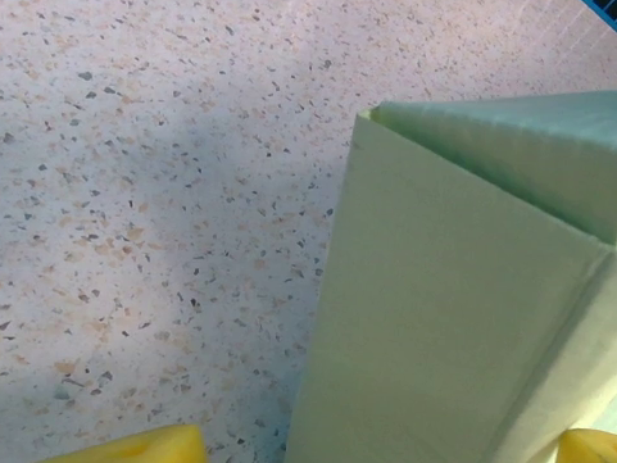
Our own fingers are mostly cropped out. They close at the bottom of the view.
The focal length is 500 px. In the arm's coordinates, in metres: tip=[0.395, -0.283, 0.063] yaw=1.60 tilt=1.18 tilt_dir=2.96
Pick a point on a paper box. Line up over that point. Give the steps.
Paper box: pixel (522, 245)
Spot straight below the gripper: (380, 453)
Gap right in the picture ≈ -0.005 m (as if seen from straight overhead; perspective puts the point's pixel right of the landing spot)
Gap up in the picture ≈ 0.011 m
Picture right, in the arm's axes = (cos(yaw), sin(yaw)) = (cos(1.60), sin(1.60)) = (-0.029, 1.000)
Picture up, in the arm's axes = (-sin(yaw), cos(yaw)) = (-1.000, -0.029)
Move = gap right × picture right + gap up × picture up = -0.005 × (-0.029, 1.000) + 0.011 × (-1.000, -0.029) = (-0.011, -0.005) m
Target = tip + move = (0.395, -0.283) + (-0.011, -0.005) = (0.384, -0.288) m
Length of the move = √((-0.011)² + (-0.005)²) = 0.012 m
Lined up before moving (within 0.02 m)? 0.012 < 0.02, so yes
